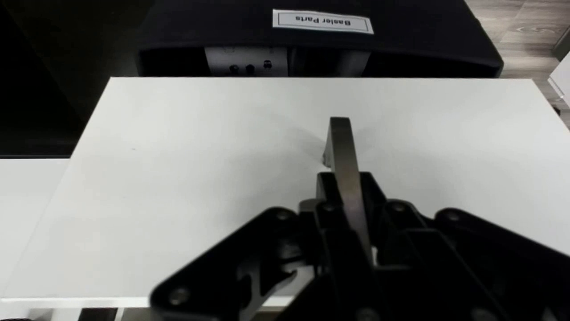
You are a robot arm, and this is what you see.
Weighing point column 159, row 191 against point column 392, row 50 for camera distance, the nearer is point column 159, row 191.
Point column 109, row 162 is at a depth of 7.6 in.
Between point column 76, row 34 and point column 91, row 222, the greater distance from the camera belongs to point column 76, row 34.
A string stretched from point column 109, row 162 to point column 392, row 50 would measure 9.3 in.
